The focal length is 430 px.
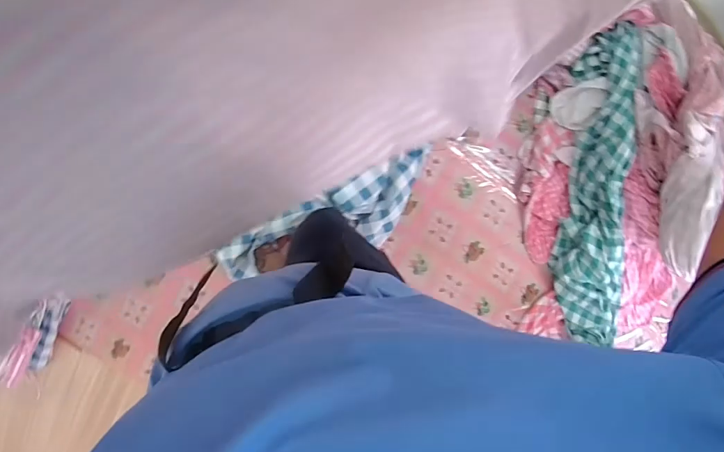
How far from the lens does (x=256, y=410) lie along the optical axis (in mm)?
188

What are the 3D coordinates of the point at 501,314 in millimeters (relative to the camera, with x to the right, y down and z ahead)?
(507, 294, 1444)

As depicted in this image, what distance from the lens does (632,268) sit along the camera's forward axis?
1414 mm

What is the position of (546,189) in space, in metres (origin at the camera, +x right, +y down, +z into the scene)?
(0.639, -0.144, 1.372)

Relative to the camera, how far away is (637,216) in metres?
1.302

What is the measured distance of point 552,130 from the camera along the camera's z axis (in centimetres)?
137.9

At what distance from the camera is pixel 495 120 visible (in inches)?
31.58

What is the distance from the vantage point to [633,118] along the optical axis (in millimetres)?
1187

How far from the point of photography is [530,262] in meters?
1.428

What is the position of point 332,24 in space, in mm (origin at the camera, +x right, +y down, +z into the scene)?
(-20, -206, 400)

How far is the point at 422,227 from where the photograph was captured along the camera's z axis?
4.475 feet

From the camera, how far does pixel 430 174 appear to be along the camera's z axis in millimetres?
1349
